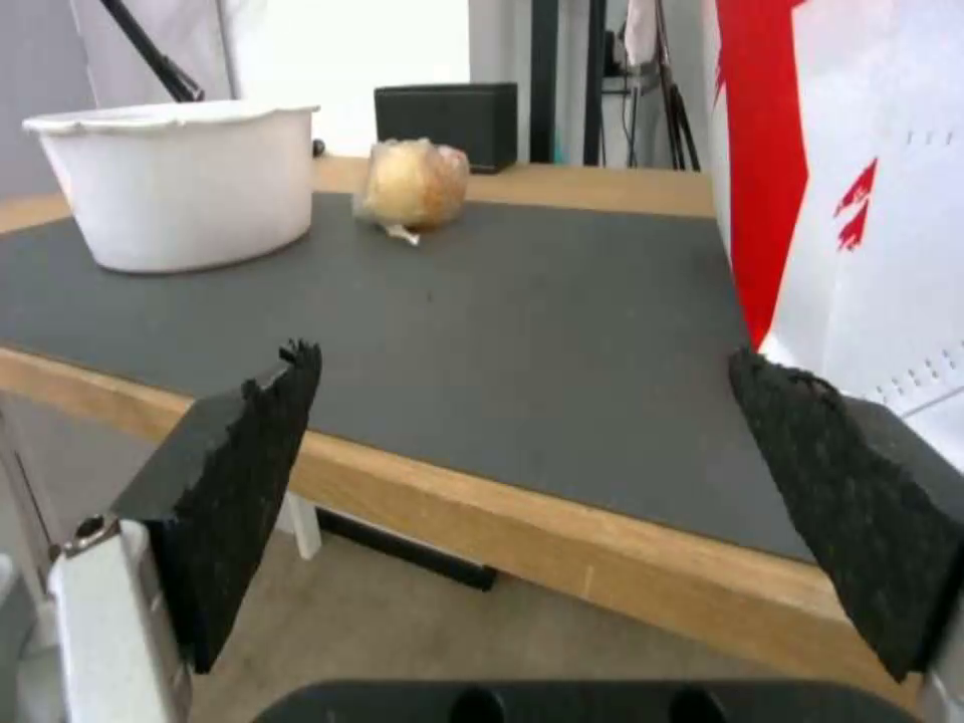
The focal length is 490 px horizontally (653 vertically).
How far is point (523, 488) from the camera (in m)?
0.210
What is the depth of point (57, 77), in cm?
107.2
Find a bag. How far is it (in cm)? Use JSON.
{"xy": [855, 202], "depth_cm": 17.2}
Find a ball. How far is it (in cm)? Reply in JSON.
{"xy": [414, 185], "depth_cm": 46.7}
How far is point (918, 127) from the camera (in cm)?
15.9
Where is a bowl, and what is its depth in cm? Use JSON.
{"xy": [182, 185], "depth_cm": 37.6}
